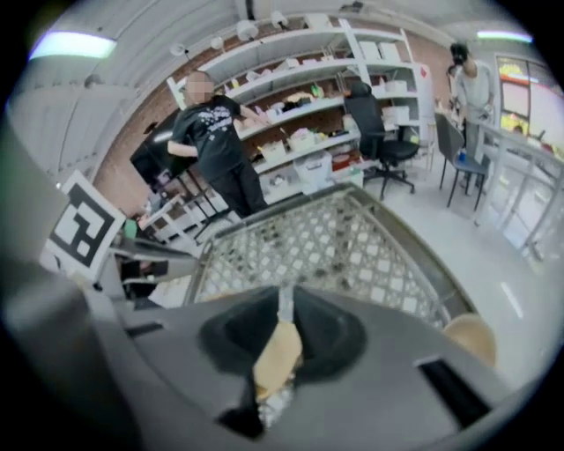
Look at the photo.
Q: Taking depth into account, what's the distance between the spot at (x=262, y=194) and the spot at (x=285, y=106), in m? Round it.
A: 1.13
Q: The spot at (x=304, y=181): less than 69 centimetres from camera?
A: nope
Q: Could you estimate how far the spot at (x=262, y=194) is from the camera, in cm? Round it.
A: 104
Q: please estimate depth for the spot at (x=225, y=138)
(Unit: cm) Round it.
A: 75
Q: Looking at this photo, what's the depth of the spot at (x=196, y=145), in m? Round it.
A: 0.73
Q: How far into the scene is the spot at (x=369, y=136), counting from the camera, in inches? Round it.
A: 38
